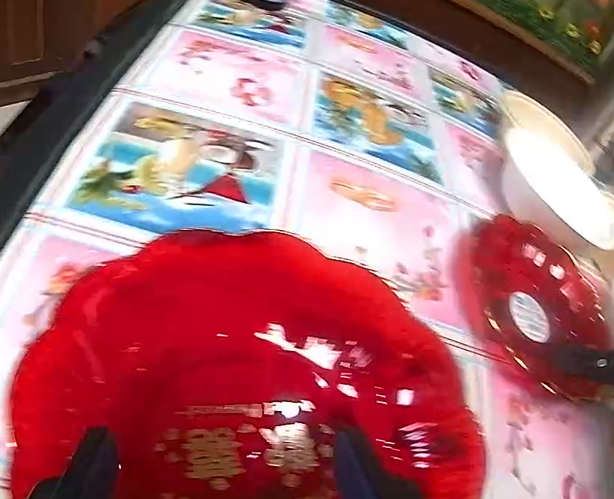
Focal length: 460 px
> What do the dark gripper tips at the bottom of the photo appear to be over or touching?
A large red plate
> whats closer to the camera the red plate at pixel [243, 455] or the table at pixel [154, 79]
The red plate.
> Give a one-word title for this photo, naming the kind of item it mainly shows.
Tableware
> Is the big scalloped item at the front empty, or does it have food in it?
Empty
